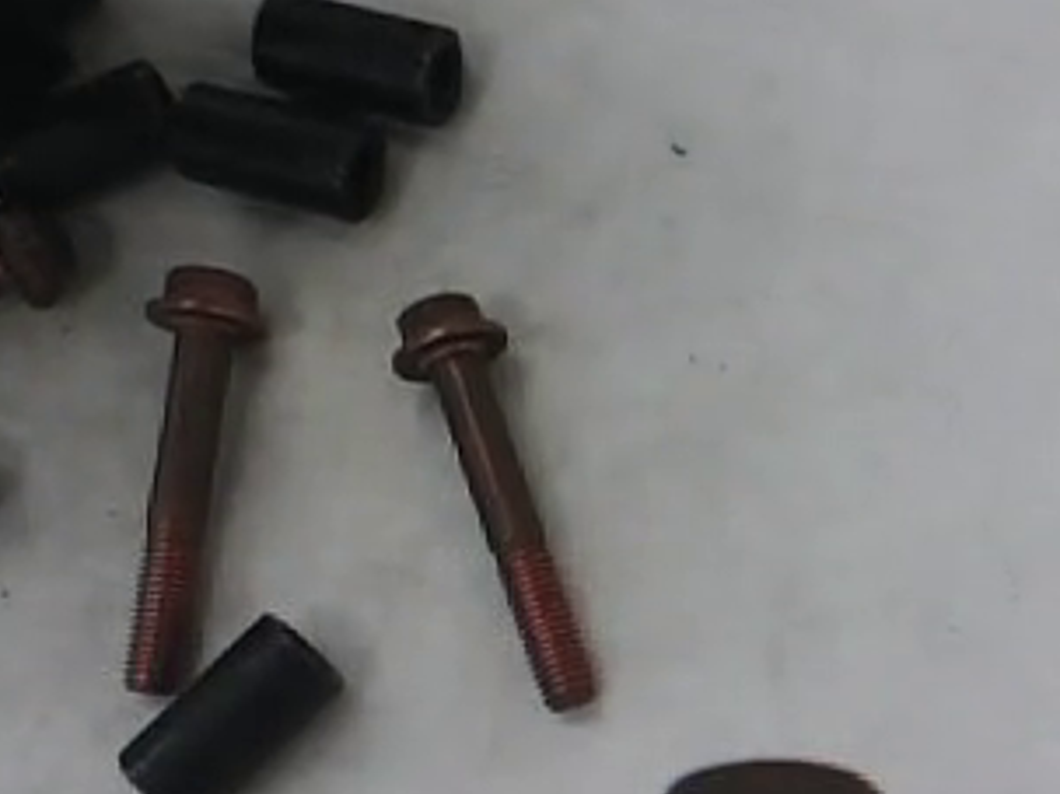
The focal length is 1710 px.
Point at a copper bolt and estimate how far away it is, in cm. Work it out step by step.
Position in the image: (211, 306)
Edges: (184, 682), (209, 270)
Span in the image = √((209 − 184)² + (682 − 270)²) = 413 px
Physical span ≈ 7.0 cm
Distance from the camera = focal length × physical span / span in the image = 1710 × 7.0 / 413 = 29.0 cm
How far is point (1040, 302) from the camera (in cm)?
29.8
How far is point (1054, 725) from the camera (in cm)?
28.3
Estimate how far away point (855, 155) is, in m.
0.306
